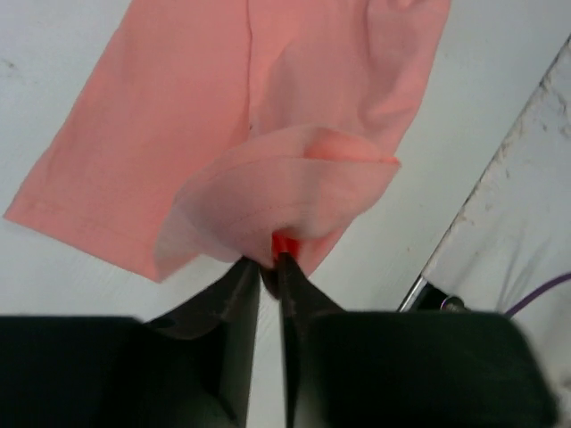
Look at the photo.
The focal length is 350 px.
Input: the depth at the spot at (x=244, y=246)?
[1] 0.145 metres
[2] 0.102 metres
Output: 1
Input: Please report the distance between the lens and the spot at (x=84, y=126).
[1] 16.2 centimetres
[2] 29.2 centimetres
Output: 2
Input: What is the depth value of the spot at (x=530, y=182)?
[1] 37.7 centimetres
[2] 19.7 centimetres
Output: 1
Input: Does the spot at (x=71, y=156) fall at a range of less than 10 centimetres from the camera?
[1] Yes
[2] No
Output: 2
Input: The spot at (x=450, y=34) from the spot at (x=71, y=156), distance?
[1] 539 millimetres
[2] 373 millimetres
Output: 2
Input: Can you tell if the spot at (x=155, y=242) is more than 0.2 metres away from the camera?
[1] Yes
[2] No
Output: 1
